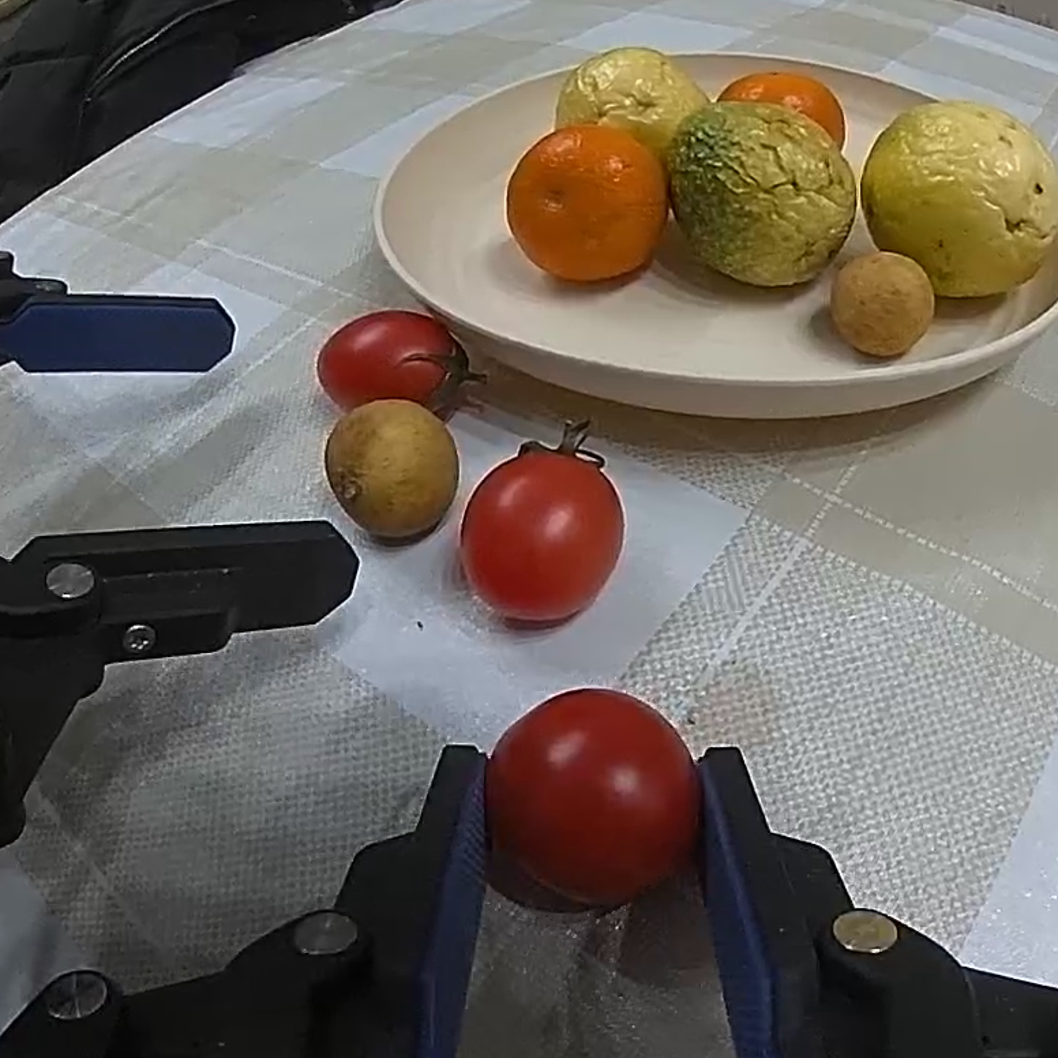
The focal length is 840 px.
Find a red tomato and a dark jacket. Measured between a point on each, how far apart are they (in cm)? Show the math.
Red tomato: pixel (591, 795), depth ≈ 10.7 cm
Dark jacket: pixel (152, 14), depth ≈ 55.9 cm
Offset in the image plane ≈ 66.9 cm
Depth offset = 55.9 − 10.7 = 45.2 cm
Distance = √(offset in the image plane² + depth offset²) = √(66.9² + 45.2²) = 80.7 cm
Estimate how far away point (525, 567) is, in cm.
14.4
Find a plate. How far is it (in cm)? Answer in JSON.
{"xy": [689, 340], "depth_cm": 20.5}
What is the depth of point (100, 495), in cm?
19.2
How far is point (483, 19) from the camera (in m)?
0.406
